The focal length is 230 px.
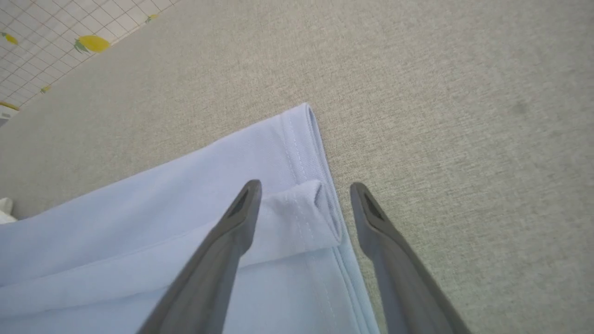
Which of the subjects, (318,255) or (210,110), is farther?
(210,110)

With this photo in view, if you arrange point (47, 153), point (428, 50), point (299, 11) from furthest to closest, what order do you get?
point (47, 153) → point (299, 11) → point (428, 50)

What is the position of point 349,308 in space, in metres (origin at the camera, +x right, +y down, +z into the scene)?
(0.027, 0.073, 0.118)

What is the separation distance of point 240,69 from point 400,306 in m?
0.198

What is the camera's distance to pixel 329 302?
12.1 centimetres

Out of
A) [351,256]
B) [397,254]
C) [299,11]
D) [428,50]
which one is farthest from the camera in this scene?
[299,11]

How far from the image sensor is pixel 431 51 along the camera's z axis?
5.80 inches

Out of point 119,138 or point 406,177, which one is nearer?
point 406,177

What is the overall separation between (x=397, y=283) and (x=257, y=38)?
0.215 metres

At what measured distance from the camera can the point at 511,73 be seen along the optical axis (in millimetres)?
129

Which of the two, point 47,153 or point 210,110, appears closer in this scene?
point 210,110

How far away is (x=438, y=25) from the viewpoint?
153mm

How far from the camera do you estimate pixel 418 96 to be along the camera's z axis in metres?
0.139

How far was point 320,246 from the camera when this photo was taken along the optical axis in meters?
0.125

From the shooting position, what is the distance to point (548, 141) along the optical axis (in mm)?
114

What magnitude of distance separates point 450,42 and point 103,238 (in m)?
0.288

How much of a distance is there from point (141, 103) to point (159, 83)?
27mm

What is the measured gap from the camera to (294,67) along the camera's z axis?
0.582 feet

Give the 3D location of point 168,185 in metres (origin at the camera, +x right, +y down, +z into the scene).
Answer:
(-0.094, 0.014, 0.166)

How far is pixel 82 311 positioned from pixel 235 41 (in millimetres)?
258

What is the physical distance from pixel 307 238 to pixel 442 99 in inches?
4.46

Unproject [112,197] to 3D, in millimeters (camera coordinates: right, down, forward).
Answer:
(-151, 25, 184)

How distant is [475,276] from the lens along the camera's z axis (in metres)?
0.106
